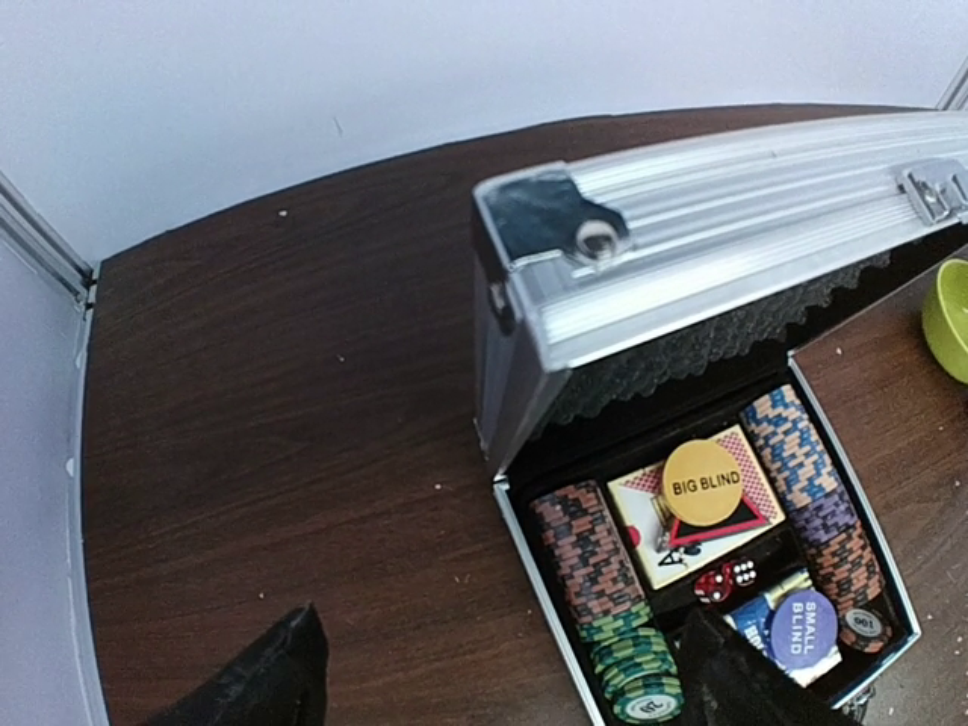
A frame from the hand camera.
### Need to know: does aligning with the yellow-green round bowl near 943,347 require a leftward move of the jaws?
No

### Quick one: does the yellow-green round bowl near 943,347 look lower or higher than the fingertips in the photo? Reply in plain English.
The yellow-green round bowl near 943,347 is higher in the photo.

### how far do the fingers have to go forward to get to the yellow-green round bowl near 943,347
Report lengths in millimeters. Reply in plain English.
Depth-wise, along the approach, the yellow-green round bowl near 943,347 lies in front of the fingers by 222 mm.

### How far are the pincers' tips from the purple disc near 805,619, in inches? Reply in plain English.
From the end effector fingertips to the purple disc near 805,619 it is 9.2 in.

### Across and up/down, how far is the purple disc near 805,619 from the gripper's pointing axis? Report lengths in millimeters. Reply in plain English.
In the tool frame, pointing the fingers straight at the purple disc near 805,619 calls for a shift of 170 mm to the right and 130 mm down.

